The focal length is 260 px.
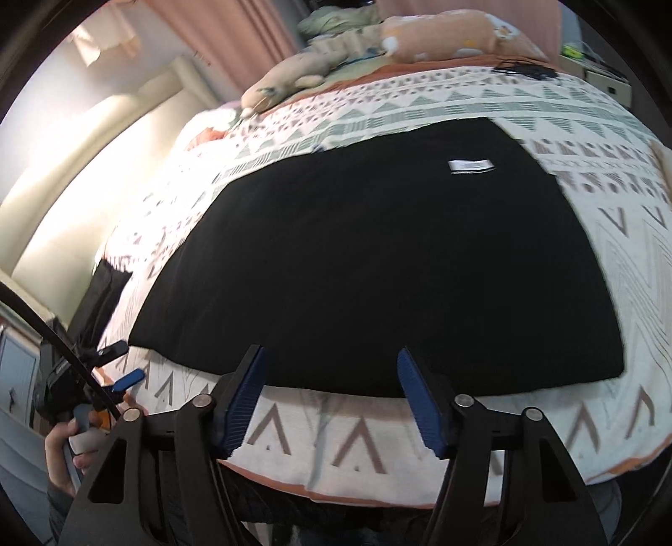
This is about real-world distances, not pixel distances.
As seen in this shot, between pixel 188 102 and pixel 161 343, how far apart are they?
161.3cm

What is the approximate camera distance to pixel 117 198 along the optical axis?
0.787 metres

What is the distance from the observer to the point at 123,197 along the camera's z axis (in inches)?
32.12

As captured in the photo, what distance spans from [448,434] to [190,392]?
0.233 meters

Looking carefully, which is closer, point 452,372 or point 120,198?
point 452,372

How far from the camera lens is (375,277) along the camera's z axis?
18.6 cm

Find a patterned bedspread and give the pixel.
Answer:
[483, 99]

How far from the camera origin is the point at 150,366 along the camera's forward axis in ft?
0.842

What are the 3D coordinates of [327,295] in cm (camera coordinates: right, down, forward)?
(-0.1, 0.6, 19.6)

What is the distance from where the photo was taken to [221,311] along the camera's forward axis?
23.4 centimetres

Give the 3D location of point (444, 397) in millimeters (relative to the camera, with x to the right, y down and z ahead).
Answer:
(36, 34, 71)

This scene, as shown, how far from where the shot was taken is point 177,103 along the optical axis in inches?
41.30

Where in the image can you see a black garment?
(378,261)

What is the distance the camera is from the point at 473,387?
0.406 ft

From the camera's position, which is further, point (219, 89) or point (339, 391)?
point (219, 89)

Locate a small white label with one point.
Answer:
(471, 166)

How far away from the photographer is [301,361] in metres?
0.179

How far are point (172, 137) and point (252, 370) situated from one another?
150.9 centimetres

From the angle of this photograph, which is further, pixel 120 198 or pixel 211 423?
pixel 120 198
